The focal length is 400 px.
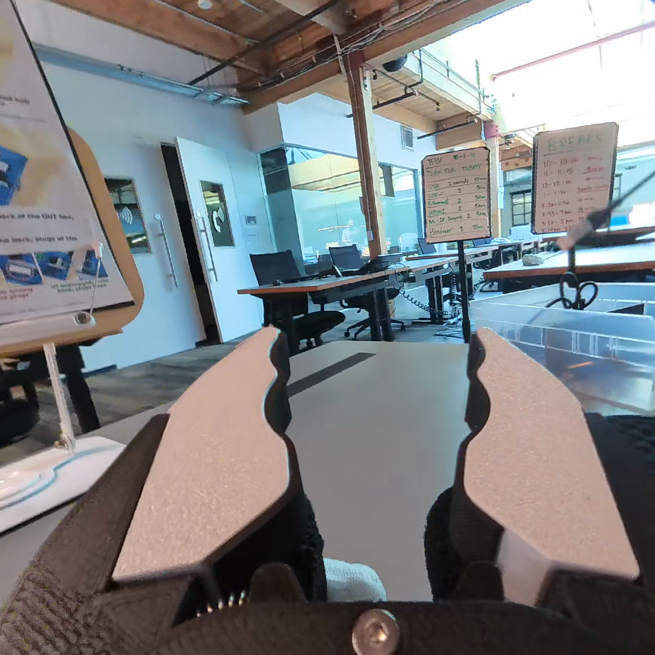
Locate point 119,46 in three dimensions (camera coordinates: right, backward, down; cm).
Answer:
(-203.1, -468.5, -281.7)

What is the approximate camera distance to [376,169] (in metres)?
4.92

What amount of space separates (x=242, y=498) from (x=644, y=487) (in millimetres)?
72

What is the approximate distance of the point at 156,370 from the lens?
4301 millimetres

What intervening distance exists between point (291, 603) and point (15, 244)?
0.49m

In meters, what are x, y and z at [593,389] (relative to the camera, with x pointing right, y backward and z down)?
(0.309, -0.419, 0.072)

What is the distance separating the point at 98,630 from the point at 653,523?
0.277 ft

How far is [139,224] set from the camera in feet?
15.99

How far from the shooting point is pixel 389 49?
4.42 metres

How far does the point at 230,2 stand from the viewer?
14.621ft

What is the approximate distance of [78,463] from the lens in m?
0.48

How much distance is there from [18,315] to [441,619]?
1.571ft

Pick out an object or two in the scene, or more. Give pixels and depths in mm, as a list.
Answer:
- grey table (367, 399): 536 mm

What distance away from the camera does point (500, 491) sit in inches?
2.59

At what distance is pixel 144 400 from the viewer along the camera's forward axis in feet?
10.91
